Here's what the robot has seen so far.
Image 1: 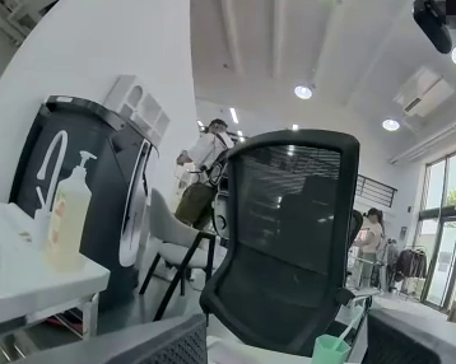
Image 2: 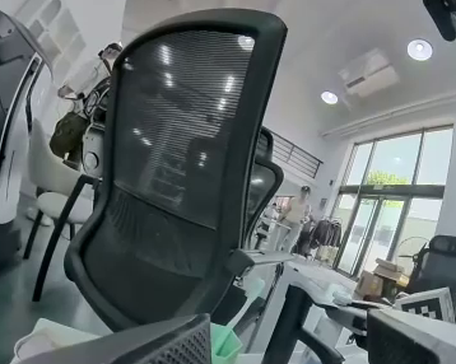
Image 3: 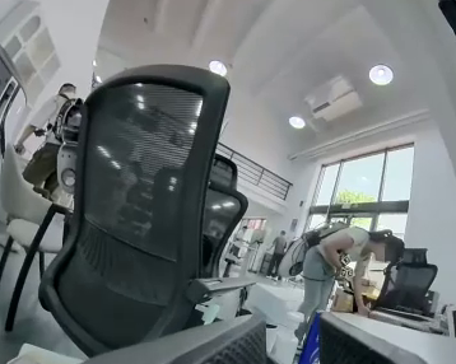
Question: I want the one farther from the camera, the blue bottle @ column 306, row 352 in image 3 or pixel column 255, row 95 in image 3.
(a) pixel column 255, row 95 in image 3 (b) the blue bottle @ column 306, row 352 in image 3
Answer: a

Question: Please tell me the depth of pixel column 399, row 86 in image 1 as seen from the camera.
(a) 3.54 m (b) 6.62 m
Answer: a

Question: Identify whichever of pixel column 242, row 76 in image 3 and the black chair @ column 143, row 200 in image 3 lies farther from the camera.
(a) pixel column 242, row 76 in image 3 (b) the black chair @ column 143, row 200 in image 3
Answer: a

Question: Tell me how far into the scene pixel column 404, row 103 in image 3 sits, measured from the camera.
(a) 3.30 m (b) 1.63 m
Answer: a

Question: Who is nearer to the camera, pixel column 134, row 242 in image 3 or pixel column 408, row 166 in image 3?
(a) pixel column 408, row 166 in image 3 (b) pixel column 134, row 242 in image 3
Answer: b

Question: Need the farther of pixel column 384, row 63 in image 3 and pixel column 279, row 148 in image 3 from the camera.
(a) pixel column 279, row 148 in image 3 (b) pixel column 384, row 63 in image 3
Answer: a

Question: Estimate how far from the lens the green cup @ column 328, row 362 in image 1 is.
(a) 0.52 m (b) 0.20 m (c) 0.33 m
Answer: b

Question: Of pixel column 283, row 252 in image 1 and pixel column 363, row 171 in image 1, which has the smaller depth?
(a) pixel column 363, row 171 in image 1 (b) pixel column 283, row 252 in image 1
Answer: b

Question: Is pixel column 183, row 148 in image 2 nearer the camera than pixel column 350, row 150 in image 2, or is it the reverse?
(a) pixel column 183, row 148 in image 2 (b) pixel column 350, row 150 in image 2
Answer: a

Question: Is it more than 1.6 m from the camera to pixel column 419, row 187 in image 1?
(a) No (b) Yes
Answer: b

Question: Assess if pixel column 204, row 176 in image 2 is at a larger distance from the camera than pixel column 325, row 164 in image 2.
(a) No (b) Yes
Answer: a

